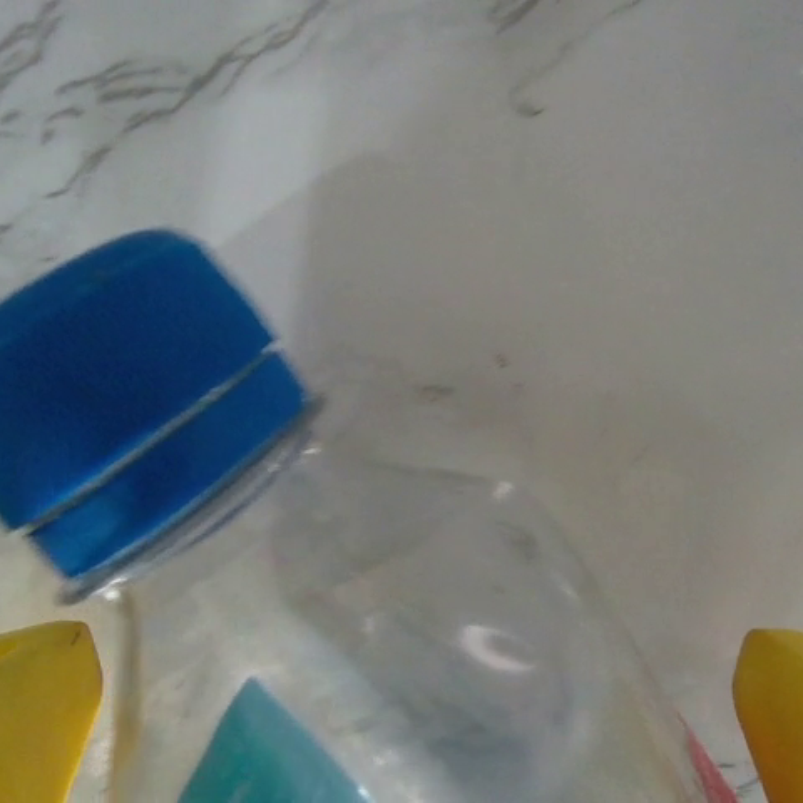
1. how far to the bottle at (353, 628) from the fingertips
About 1.3 cm straight-line.
